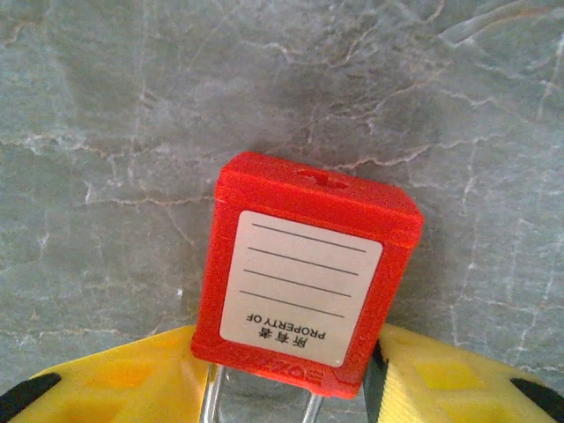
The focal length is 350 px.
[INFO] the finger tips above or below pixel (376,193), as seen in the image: Below.
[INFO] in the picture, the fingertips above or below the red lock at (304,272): Below.
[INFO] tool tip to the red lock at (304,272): 3 centimetres.
